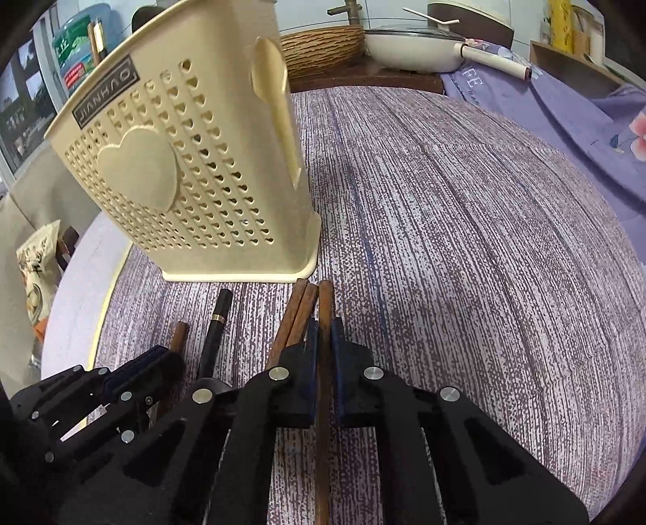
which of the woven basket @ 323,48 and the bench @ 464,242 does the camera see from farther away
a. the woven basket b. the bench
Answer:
a. the woven basket
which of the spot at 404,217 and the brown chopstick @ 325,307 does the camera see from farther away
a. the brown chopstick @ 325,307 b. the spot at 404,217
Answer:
b. the spot at 404,217
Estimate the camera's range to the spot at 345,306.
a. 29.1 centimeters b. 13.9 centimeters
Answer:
b. 13.9 centimeters
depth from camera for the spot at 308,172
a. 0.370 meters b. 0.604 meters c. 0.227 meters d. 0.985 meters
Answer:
c. 0.227 meters
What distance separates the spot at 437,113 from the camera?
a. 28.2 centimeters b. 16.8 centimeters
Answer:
a. 28.2 centimeters
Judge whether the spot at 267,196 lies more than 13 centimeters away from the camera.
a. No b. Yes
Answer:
a. No
